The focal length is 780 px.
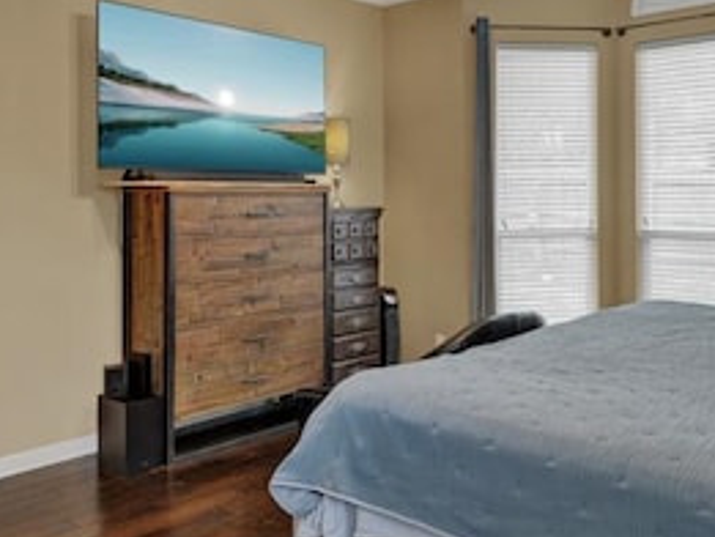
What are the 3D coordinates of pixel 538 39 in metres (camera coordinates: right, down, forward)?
(1.21, -1.52, 4.97)

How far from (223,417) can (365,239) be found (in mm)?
1324

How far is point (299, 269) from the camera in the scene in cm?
453

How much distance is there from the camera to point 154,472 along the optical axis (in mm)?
4008

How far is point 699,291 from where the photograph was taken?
463 cm

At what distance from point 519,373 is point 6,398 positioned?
2806mm

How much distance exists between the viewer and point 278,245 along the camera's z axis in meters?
4.41

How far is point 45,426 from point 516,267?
282 centimetres

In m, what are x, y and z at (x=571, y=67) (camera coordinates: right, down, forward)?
(1.43, -1.35, 4.97)

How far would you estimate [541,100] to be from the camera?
198 inches

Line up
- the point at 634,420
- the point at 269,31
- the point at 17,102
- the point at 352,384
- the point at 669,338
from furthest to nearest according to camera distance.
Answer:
the point at 269,31 → the point at 17,102 → the point at 669,338 → the point at 352,384 → the point at 634,420

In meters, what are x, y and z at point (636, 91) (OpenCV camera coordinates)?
(1.82, -1.15, 4.78)

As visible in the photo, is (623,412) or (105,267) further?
(105,267)

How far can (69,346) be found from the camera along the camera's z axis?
4.21 meters

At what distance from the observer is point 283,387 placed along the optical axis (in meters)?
4.49

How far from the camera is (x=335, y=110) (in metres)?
5.27

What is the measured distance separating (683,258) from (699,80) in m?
1.12

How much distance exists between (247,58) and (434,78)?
133 cm

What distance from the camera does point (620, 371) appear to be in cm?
215

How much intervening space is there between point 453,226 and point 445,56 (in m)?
1.14

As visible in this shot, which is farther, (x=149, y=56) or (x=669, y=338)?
(x=149, y=56)

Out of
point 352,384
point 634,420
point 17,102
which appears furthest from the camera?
point 17,102

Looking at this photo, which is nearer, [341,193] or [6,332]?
[6,332]
